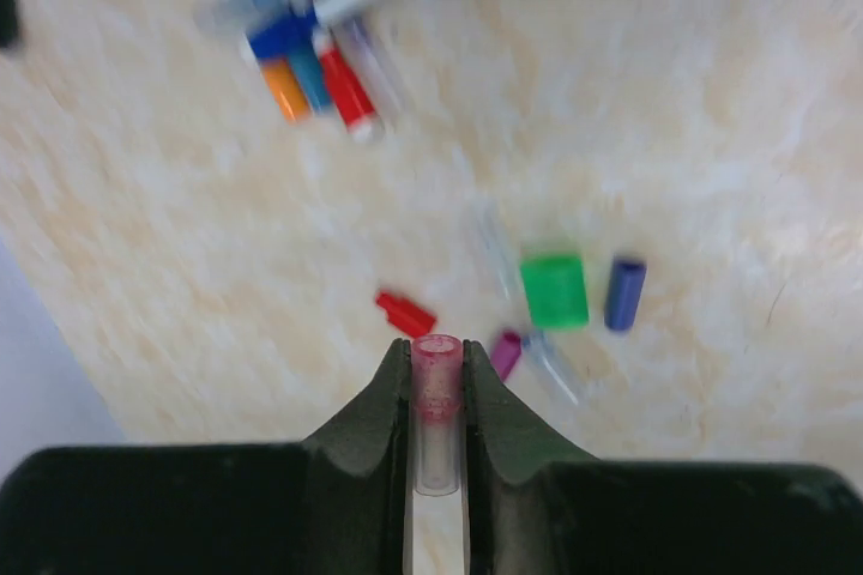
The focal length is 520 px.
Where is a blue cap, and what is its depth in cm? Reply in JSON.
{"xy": [628, 266], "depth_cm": 21.0}
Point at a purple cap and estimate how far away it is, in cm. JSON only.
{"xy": [505, 353], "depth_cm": 25.3}
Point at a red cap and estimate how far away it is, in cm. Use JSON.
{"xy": [409, 318], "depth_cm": 26.4}
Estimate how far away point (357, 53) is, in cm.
21.7
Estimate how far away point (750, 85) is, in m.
0.169
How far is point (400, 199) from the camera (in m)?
0.245
